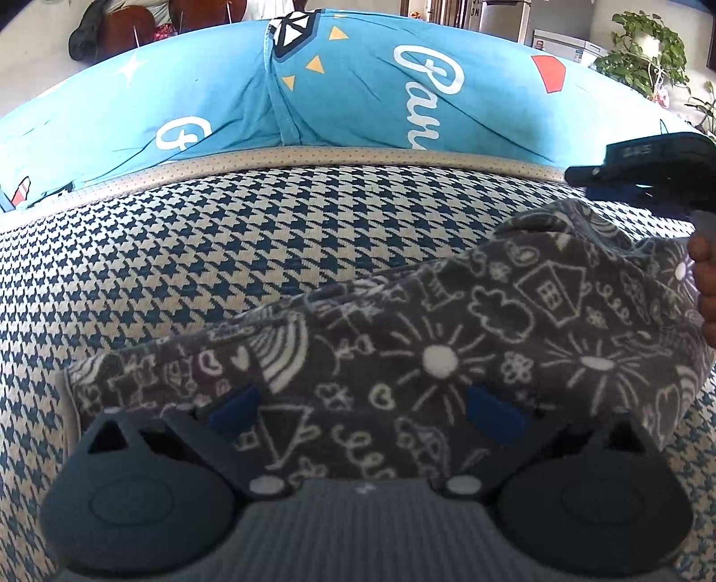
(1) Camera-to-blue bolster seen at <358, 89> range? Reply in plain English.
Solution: About 30.5 cm.
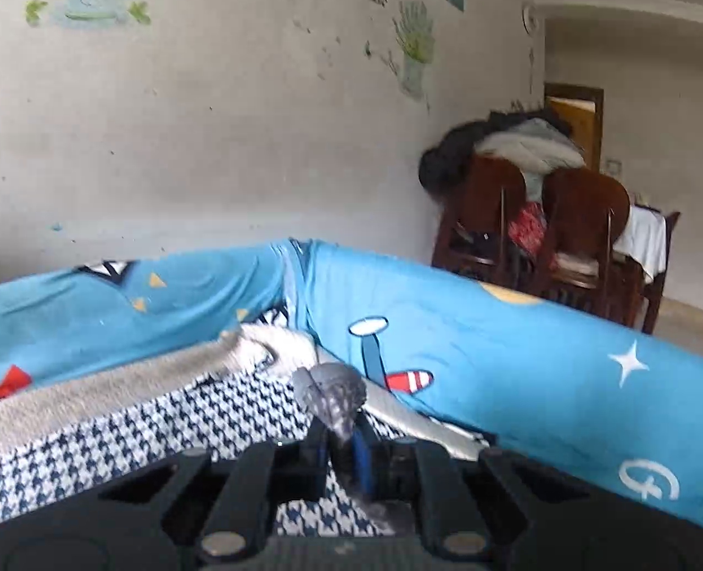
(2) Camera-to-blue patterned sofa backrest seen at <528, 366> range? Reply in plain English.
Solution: About 42.5 cm.
